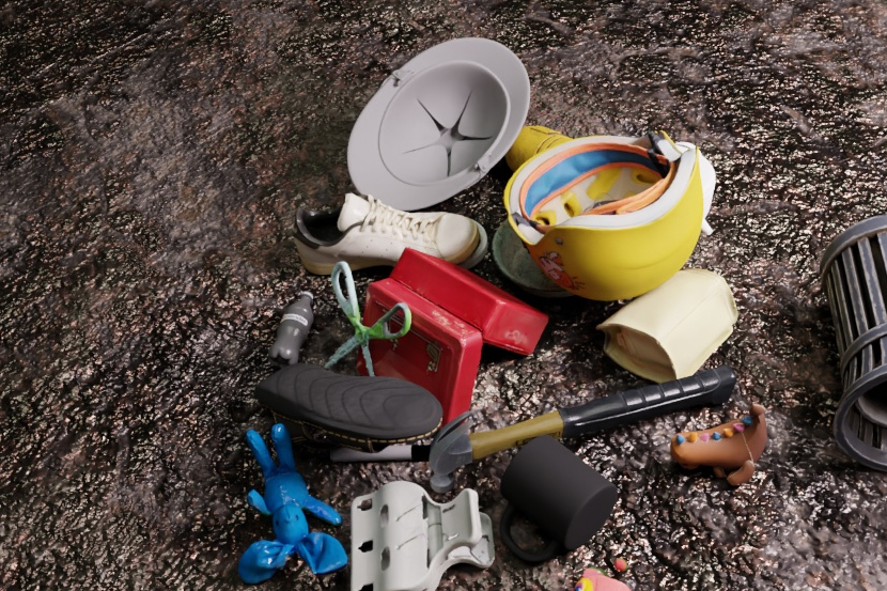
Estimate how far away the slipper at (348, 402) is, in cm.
104.9
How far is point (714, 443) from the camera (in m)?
0.938
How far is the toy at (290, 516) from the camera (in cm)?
100.2
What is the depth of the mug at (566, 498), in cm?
96.6
